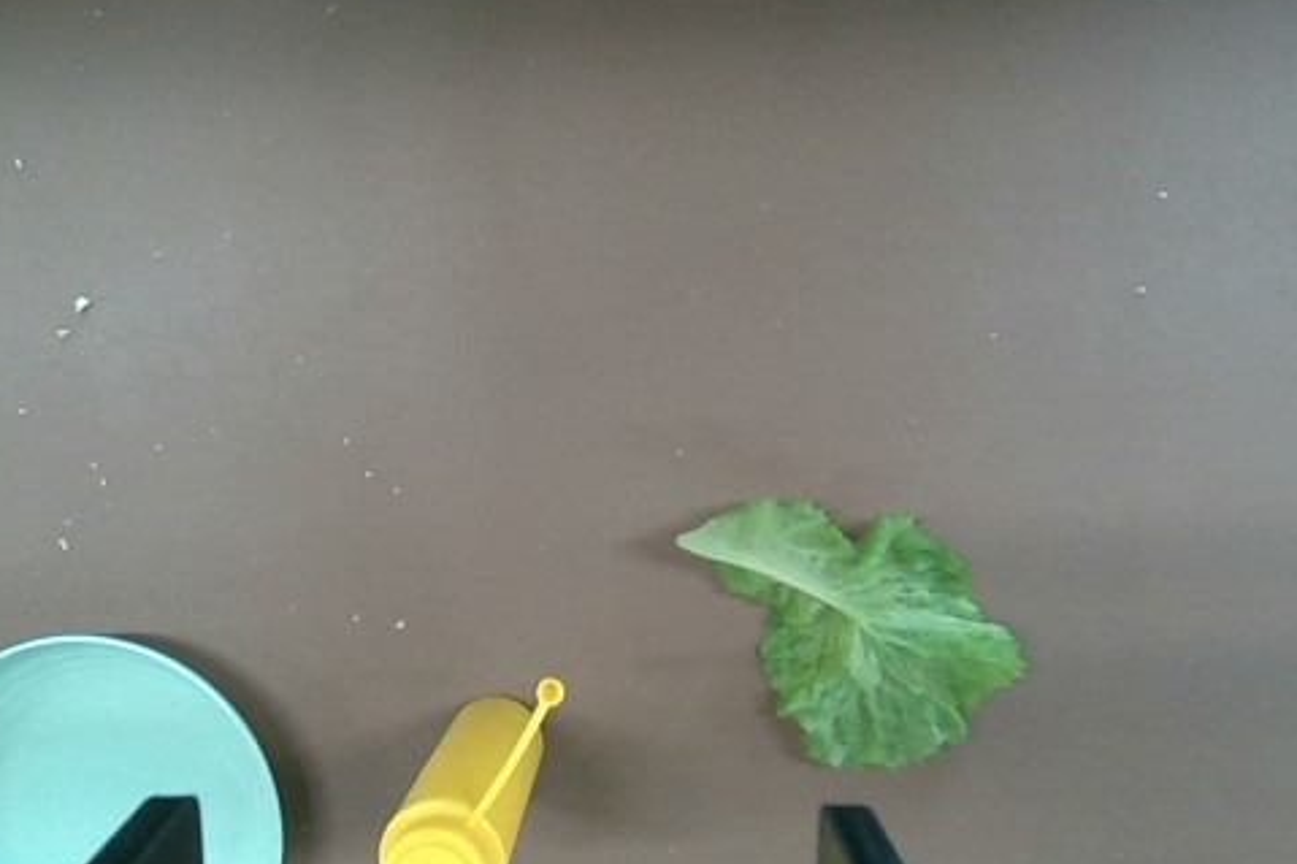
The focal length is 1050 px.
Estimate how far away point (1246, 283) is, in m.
0.494
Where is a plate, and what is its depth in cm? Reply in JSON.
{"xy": [60, 732], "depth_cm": 53.3}
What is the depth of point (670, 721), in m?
0.521
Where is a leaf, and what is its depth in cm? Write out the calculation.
Location: (881, 645)
Endpoints: (795, 503), (939, 749)
Size in the image = sqrt((939 - 795)**2 + (749 - 503)**2) = 285 px
Physical size ~ 13.7 cm
Depth = focal length * physical size / size in the image = 1050 * 13.7 / 285 = 50.5 cm
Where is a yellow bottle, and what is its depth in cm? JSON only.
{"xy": [448, 846], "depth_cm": 37.7}
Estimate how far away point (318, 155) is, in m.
0.516
